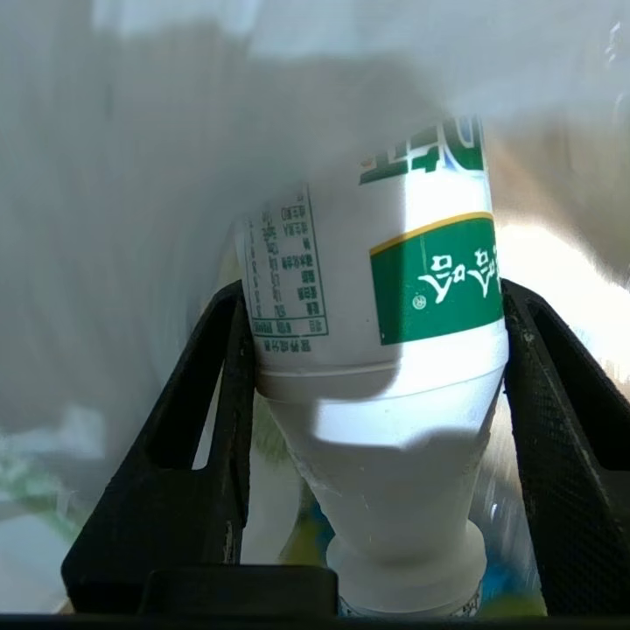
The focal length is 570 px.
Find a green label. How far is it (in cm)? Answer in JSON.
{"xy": [436, 278], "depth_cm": 9.9}
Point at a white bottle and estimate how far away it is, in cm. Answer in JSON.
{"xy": [366, 250], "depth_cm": 9.8}
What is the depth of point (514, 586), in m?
0.201
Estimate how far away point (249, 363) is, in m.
0.113
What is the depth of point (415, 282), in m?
0.099
